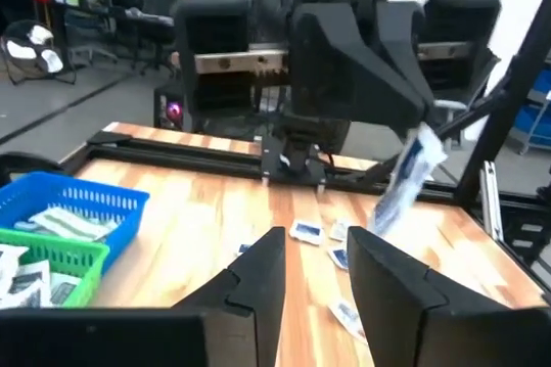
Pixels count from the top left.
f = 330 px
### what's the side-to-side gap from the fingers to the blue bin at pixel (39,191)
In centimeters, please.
32.6 centimetres left.

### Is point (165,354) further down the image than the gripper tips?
Yes.

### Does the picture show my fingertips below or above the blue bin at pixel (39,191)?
Below.

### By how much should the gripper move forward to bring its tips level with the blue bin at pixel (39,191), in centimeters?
~28.9 centimetres.

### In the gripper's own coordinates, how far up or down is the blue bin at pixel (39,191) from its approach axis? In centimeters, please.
9.2 centimetres down.

